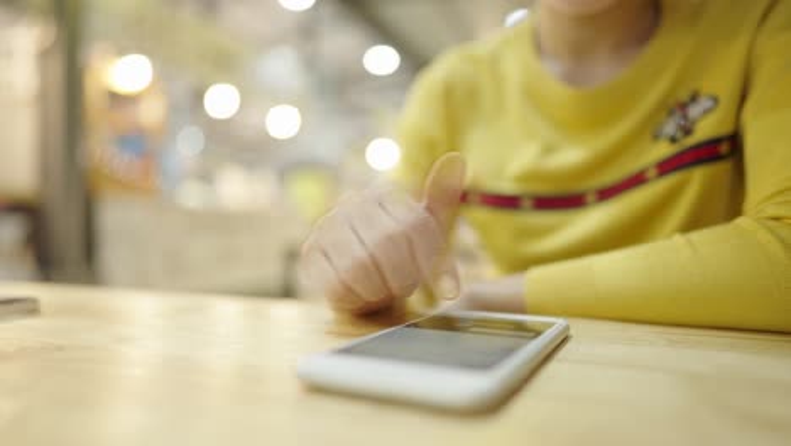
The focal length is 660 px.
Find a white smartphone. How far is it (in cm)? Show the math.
Pixel: (440, 358)
Endpoints: (301, 375), (565, 335)
Size in pixels = sqrt((565 - 301)^2 + (375 - 335)^2) = 267 px
True size ≈ 10.5 cm
Distance from the camera = focal length * true size / size in pixels = 660 * 10.5 / 267 = 26.0 cm
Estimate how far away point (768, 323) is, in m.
0.39
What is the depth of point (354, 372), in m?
0.25
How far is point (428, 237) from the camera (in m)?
0.38
